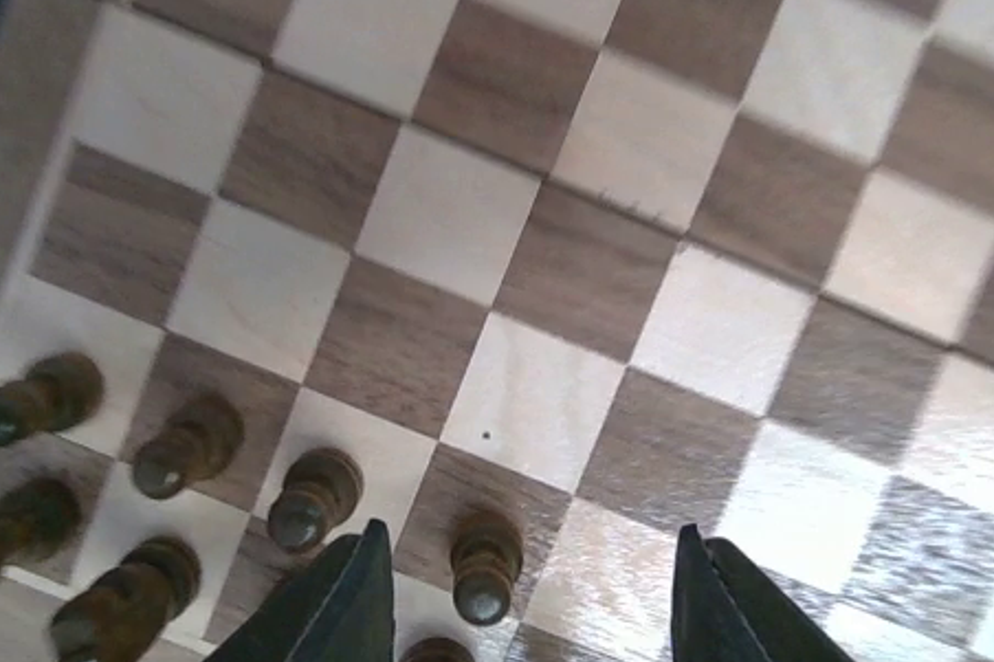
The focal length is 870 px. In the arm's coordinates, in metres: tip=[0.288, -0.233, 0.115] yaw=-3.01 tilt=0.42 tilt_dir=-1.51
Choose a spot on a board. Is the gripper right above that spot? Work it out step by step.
Board: pixel (550, 170)
Where the gripper would land: (527, 429)
Error right in the picture ≈ 0.004 m
Error up in the picture ≈ 0.053 m
Picture right, in the arm's axes = (cos(yaw), sin(yaw)) = (cos(-3.01), sin(-3.01)) = (-0.991, -0.131)
Picture up, in the arm's axes = (-sin(yaw), cos(yaw)) = (0.131, -0.991)
Move = error right × picture right + error up × picture up = 0.004 × (-0.991, -0.131) + 0.053 × (0.131, -0.991) = (0.003, -0.053) m
New position = tip + move = (0.288, -0.233) + (0.003, -0.053) = (0.291, -0.286) m
Length of the move = √(0.003² + (-0.053)²) = 0.053 m
Lined up (within 0.02 m)? 0.053 ≥ 0.02, so no
